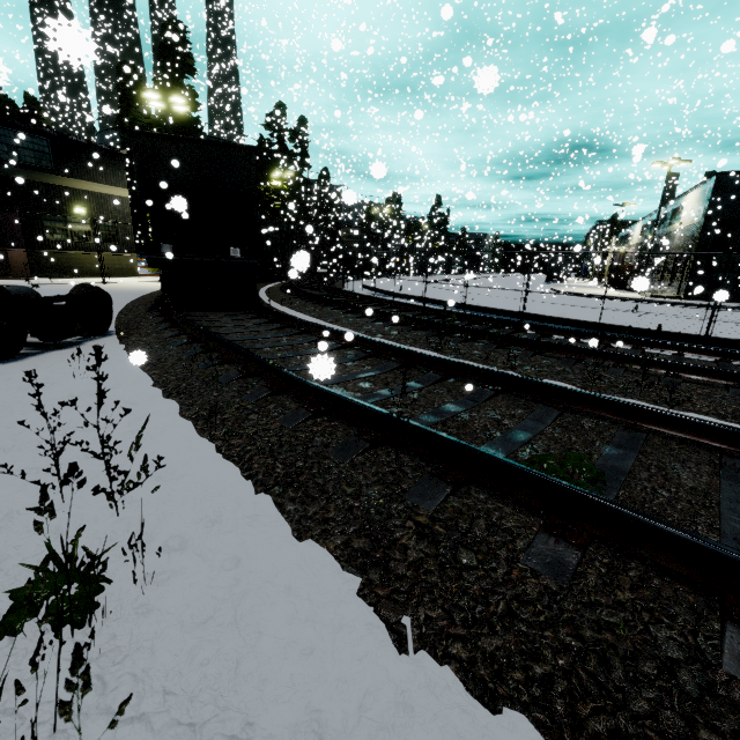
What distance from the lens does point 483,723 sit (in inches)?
52.5

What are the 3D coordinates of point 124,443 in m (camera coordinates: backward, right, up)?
(-3.17, -2.11, -0.63)

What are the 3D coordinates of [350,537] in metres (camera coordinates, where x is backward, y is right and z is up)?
(-2.17, -0.11, -0.98)

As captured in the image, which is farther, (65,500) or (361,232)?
(361,232)

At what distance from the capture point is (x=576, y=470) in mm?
2355

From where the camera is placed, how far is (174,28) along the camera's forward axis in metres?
29.6

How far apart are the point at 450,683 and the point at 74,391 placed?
4804 millimetres

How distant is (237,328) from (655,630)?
7878 millimetres

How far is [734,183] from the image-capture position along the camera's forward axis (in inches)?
909

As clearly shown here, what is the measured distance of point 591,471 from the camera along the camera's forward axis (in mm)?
2396

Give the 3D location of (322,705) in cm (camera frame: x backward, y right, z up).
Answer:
(-136, -18, -124)

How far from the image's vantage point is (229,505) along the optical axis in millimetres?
2445

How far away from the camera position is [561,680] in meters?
1.45

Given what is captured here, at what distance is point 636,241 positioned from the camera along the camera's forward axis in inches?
1761

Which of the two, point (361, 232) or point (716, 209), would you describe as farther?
point (361, 232)

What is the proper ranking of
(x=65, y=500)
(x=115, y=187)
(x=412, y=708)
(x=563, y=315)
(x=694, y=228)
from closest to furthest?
(x=412, y=708) < (x=65, y=500) < (x=563, y=315) < (x=115, y=187) < (x=694, y=228)

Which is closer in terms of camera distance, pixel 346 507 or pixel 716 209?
pixel 346 507

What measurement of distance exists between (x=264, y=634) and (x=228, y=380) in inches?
131

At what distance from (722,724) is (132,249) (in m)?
30.5

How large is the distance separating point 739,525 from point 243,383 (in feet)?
14.7

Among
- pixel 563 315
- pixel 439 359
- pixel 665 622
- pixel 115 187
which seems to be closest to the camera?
pixel 665 622

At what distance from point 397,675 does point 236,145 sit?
1152cm

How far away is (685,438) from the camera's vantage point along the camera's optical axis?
349 cm
